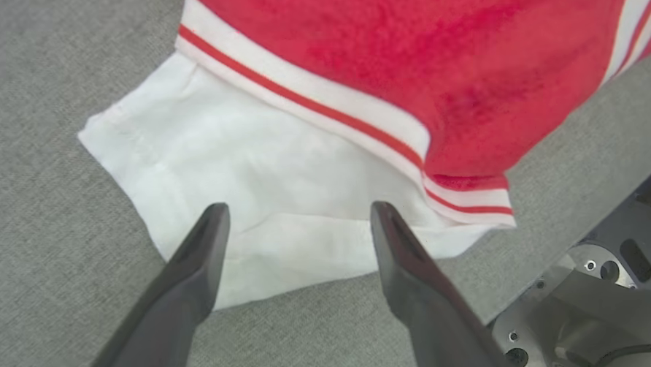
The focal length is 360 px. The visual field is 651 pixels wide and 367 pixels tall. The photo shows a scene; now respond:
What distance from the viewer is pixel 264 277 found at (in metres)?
0.150

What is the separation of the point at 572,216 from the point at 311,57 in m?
0.151

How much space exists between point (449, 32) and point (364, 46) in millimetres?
31

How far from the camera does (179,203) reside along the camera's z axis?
0.138 metres

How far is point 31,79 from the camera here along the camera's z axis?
0.411 ft

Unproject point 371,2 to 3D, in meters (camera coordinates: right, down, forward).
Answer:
(0.016, -0.064, 0.130)

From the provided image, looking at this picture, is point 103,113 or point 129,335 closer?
point 129,335

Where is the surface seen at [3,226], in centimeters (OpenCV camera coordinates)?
(-12.8, 1.7, 12.7)

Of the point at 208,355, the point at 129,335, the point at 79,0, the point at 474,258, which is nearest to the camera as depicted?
the point at 129,335

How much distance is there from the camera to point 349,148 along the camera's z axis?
14.0 cm

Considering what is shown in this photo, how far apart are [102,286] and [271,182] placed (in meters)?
0.083

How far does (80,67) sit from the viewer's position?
0.129 metres

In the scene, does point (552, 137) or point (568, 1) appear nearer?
point (568, 1)

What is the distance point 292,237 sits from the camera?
14.6 cm

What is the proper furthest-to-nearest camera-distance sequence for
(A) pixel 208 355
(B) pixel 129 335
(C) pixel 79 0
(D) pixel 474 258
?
(D) pixel 474 258
(A) pixel 208 355
(C) pixel 79 0
(B) pixel 129 335

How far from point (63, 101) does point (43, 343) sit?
0.101 m

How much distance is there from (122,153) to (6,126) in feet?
0.151

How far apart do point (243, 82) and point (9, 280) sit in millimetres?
125

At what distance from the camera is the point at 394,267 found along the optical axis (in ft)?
0.274

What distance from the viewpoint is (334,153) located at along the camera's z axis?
14.1 centimetres

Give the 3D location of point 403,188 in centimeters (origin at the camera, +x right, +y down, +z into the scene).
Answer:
(3.0, 0.2, 14.2)

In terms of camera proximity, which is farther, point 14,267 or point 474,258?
point 474,258

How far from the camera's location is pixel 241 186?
0.470 ft
